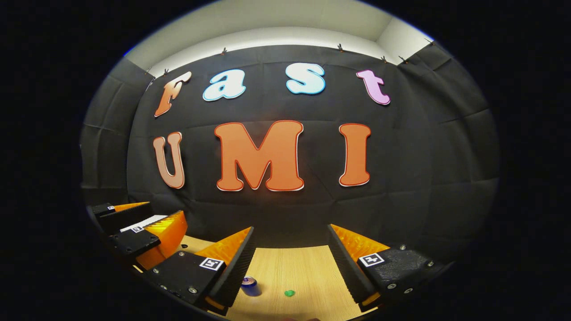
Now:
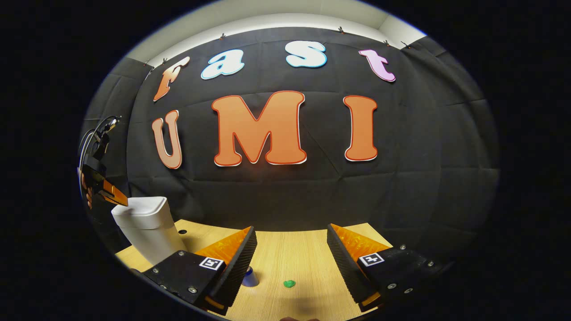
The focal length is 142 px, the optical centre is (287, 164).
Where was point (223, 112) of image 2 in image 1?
[225, 139]
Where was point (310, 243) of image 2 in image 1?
[307, 258]
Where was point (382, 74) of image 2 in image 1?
[377, 97]
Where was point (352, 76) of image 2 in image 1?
[348, 102]
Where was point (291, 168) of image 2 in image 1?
[290, 193]
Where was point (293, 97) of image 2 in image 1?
[292, 127]
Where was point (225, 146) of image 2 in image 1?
[228, 173]
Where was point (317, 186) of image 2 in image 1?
[313, 209]
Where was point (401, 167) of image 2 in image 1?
[392, 188]
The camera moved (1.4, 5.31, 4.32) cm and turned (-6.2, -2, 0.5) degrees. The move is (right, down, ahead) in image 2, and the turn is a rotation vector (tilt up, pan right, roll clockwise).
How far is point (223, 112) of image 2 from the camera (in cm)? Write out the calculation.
Same point in image 1: (225, 139)
Lens distortion: too large to triangulate
Depth ≈ 46.3 cm
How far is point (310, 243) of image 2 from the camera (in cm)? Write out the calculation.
Same point in image 1: (307, 258)
Lens distortion: too large to triangulate
Depth ≈ 48.8 cm
